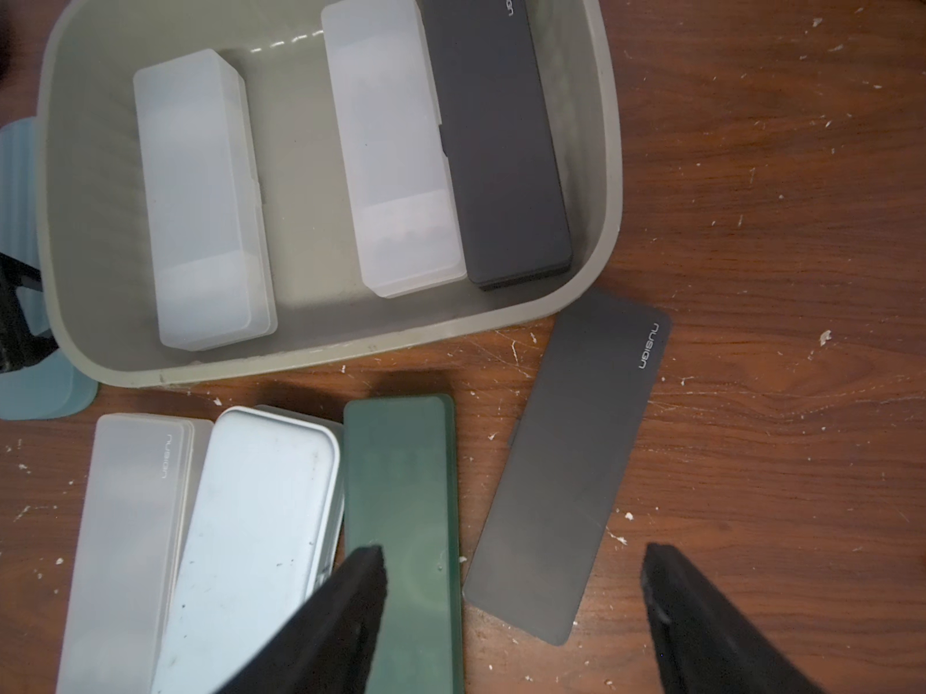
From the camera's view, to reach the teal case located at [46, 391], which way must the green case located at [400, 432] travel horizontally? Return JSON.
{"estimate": "left"}
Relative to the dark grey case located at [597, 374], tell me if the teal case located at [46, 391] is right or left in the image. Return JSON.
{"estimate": "left"}
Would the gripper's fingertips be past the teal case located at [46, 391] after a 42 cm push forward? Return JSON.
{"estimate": true}
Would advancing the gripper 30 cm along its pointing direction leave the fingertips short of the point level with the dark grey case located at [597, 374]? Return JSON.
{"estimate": false}
